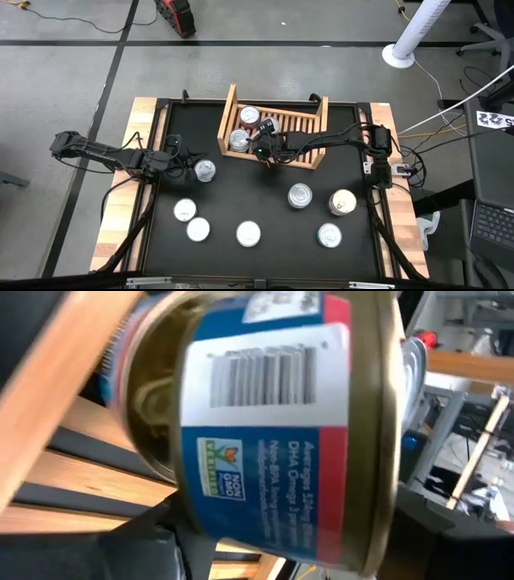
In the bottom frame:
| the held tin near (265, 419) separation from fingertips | 2.4 inches |
